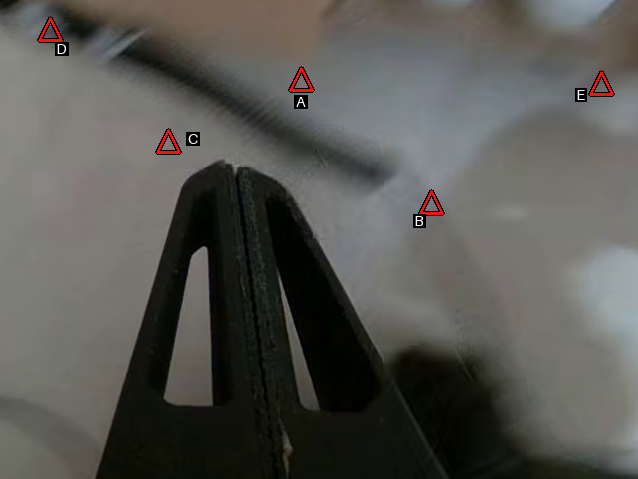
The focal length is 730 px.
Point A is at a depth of 23.8 inches.
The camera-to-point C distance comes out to 23.4 inches.
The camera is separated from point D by 20.9 inches.
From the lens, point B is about 26.5 inches away.
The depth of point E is 26.6 inches.
